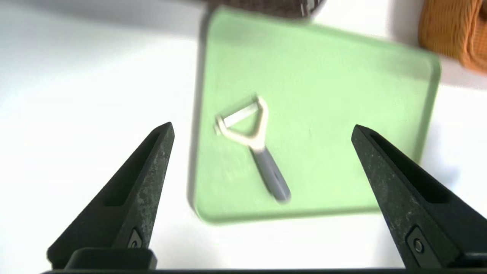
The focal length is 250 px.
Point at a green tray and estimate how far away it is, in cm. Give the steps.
Position in the image: (337, 79)
Edges: (293, 217), (328, 27)
Size in the image = √((328 - 293)² + (217 - 27)²) = 193 px
True size ≈ 27.1 cm
Depth = focal length × true size / size in the image = 250 × 27.1 / 193 = 35.1 cm
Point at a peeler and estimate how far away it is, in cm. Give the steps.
Position in the image: (254, 141)
Edges: (239, 110), (285, 201)
Size in the image = √((285 - 239)² + (201 - 110)²) = 102 px
True size ≈ 13.8 cm
Depth = focal length × true size / size in the image = 250 × 13.8 / 102 = 33.8 cm
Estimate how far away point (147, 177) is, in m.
0.088
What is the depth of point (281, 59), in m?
0.315
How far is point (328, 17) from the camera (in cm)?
32.8
